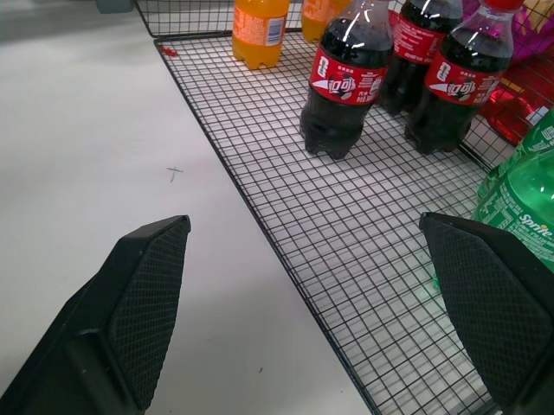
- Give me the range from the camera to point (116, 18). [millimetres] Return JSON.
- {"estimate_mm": 439}
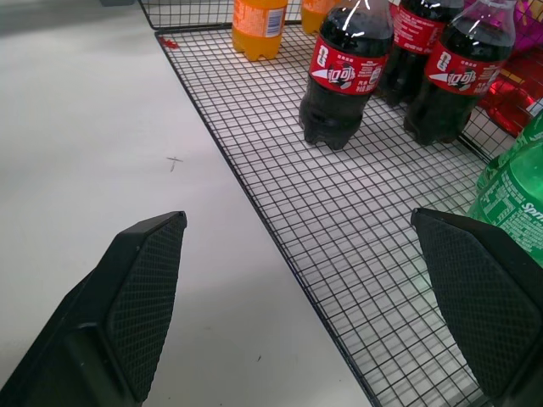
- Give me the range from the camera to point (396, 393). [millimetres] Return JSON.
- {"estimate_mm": 195}
